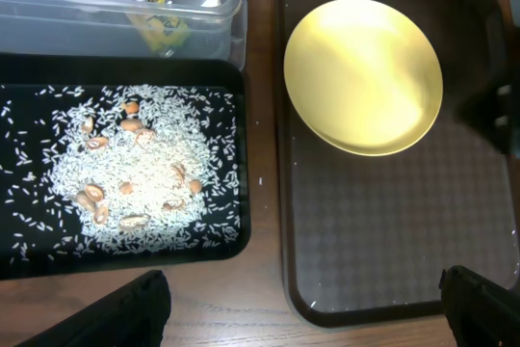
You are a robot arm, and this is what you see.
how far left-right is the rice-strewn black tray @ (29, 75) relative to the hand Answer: left 251 millimetres
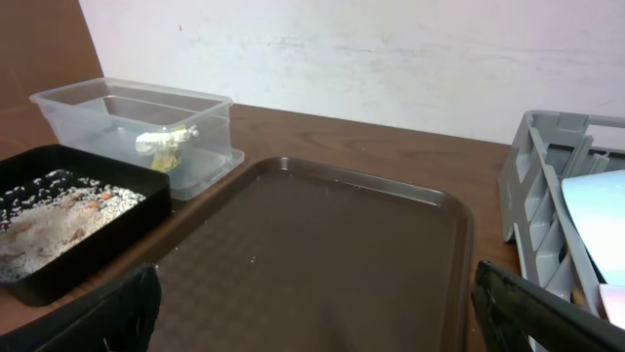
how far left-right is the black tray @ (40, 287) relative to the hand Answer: left 237 millimetres
